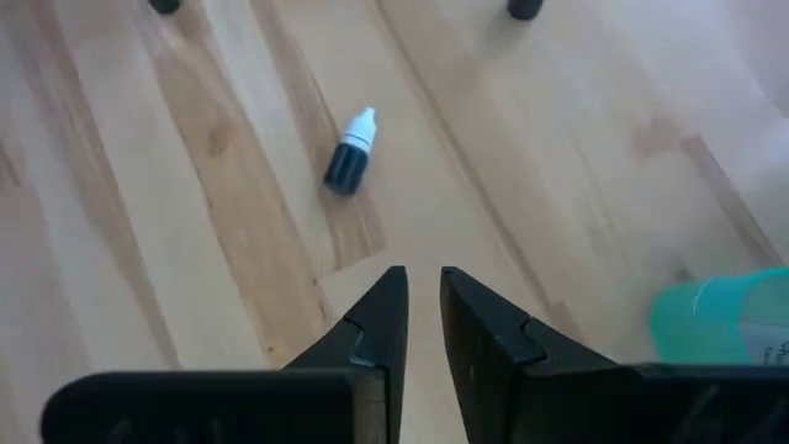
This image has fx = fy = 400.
Gripper-frame vertical error to the white cap in millimetres?

Up: 24 mm

In the direction the gripper is pointing, how far off is the white cap in millimetres?

120 mm

sideways move needed to align with the white cap in millimetres?

Left: 28 mm

